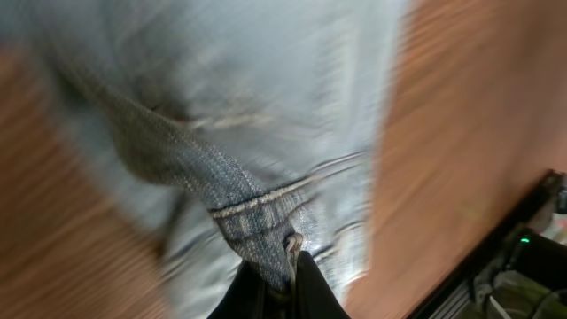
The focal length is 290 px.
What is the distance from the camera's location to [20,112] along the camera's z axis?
5.23 inches

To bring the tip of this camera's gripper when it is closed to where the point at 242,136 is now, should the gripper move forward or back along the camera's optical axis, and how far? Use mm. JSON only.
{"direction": "forward", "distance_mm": 74}

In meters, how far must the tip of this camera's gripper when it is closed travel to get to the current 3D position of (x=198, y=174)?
0.08

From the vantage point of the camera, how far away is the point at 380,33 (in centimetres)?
21.5

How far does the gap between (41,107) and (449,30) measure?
302 millimetres

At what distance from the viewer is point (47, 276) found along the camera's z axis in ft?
0.53

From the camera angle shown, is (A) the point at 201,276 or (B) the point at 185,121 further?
(A) the point at 201,276

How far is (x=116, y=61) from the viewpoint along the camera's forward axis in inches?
5.07

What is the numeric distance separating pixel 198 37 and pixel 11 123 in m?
0.10

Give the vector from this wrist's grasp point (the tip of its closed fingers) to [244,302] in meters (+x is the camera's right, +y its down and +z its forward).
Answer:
(-0.007, -0.004, -0.035)

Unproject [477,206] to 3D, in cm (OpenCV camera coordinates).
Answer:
(25.9, 6.2, 38.4)

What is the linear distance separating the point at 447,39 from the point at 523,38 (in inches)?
5.14

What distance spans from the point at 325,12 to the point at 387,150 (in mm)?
138

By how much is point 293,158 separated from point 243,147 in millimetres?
41

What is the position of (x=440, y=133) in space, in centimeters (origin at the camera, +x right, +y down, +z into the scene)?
(16.1, -2.8, 29.5)

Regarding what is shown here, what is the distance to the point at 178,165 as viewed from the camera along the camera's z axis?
0.503ft

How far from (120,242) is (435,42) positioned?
28.8cm

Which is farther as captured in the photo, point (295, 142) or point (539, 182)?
point (539, 182)

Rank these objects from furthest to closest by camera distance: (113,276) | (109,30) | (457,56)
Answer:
(457,56) → (113,276) → (109,30)

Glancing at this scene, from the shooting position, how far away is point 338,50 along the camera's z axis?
19.5 cm

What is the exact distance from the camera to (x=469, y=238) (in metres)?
0.40

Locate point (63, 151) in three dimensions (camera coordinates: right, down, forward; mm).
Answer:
(-113, -4, 145)

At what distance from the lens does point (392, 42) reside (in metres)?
0.23

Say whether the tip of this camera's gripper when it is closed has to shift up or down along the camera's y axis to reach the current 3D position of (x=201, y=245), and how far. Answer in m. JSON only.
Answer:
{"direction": "down", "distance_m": 0.025}

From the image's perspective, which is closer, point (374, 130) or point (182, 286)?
point (182, 286)

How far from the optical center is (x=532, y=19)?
0.31m

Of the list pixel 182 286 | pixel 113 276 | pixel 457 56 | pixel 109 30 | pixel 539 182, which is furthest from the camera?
pixel 539 182
